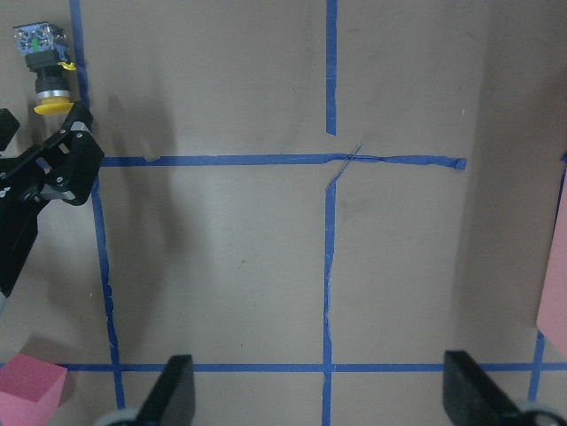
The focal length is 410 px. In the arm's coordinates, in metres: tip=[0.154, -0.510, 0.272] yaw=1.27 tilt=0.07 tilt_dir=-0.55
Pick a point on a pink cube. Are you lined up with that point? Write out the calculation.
Pink cube: at (32, 382)
Going straight down, the gripper lands at: (303, 225)
Gap right in the image ~ -0.291 m
Gap up in the image ~ -0.159 m
Image right, in the arm's axes = (cos(yaw), sin(yaw)) = (cos(1.27), sin(1.27)) = (0.296, 0.955)
Image up, in the arm's axes = (-sin(yaw), cos(yaw)) = (-0.955, 0.296)
Move = gap right * image right + gap up * image up = -0.291 * (0.296, 0.955) + (-0.159) * (-0.955, 0.296) = (0.066, -0.325) m
New position = tip + move = (0.154, -0.510) + (0.066, -0.325) = (0.220, -0.835) m
Length of the move = sqrt(0.066**2 + (-0.325)**2) = 0.332 m
Lined up (within 0.02 m)? 0.332 >= 0.02, so no
